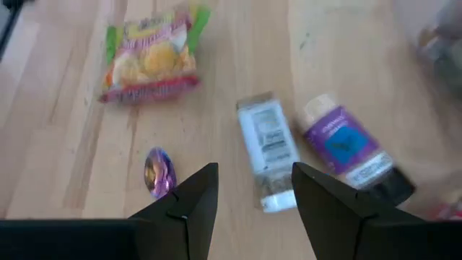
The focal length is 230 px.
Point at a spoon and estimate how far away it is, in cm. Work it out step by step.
Position in the image: (159, 173)
Endpoints: (144, 180), (172, 164)
Size in the image = √((172 - 144)² + (180 - 164)²) = 32 px
Actual size ≈ 3.5 cm
Distance = focal length · actual size / size in the image = 230 · 3.5 / 32 = 25.2 cm
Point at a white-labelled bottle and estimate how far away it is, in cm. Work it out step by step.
Position in the image: (265, 162)
Endpoints: (258, 95), (285, 209)
Size in the image = √((285 - 258)² + (209 - 95)²) = 117 px
Actual size ≈ 10.8 cm
Distance = focal length · actual size / size in the image = 230 · 10.8 / 117 = 21.2 cm
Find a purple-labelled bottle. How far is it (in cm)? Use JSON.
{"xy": [349, 143], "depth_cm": 19.8}
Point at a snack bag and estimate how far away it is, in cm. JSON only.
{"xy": [152, 57], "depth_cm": 24.9}
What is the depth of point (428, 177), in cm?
22.3
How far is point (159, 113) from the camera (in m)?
0.282
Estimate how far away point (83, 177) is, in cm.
26.6
